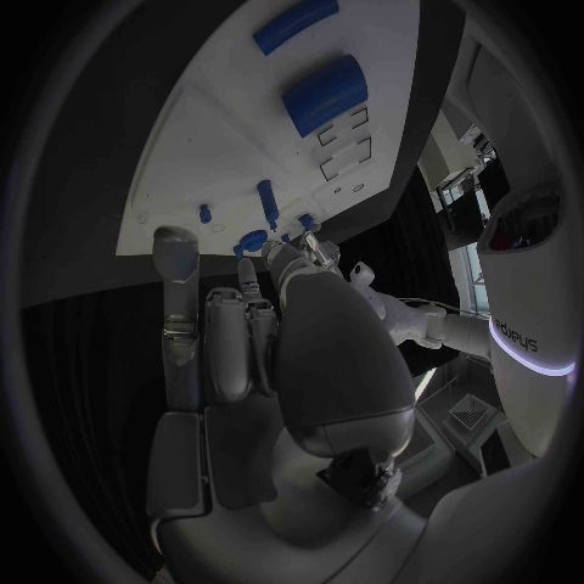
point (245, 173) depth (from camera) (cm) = 15
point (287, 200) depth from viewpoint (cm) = 25
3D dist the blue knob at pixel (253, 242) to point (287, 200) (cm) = 11
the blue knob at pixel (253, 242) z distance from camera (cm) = 32
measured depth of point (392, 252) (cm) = 127
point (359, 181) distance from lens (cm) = 25
